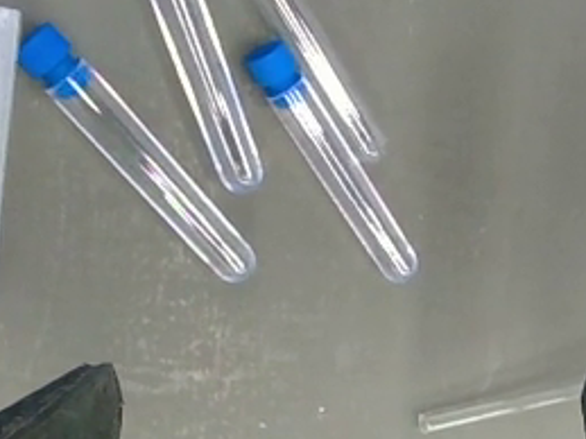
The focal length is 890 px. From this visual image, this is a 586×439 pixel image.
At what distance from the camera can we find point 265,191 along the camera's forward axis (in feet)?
0.875

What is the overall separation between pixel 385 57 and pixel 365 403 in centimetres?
11.3

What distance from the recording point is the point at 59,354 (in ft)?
0.797

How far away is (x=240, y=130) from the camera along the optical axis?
25.8cm

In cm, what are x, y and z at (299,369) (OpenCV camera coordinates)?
(0.2, 4.8, 28.0)

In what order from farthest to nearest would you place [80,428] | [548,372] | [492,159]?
[548,372], [492,159], [80,428]

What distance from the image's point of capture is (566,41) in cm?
31.5

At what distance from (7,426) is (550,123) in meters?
0.249

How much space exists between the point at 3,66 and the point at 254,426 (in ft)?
0.421

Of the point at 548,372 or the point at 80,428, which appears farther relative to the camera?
the point at 548,372

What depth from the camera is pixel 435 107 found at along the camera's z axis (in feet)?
0.958

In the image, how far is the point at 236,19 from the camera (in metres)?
0.256

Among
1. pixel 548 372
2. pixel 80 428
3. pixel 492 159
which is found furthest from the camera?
pixel 548 372

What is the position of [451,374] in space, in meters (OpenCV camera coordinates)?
(0.056, 0.055, 0.310)

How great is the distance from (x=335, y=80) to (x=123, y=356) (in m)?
0.104

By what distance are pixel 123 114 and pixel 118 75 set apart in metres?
0.010

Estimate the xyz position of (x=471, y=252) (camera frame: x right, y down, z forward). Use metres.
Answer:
(0.063, 0.012, 0.307)

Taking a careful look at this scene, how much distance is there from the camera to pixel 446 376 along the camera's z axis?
30.9cm

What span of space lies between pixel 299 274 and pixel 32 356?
0.083 metres

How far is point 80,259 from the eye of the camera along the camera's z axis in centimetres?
24.3

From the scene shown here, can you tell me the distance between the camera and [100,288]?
0.809 ft

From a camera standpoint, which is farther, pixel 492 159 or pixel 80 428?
pixel 492 159
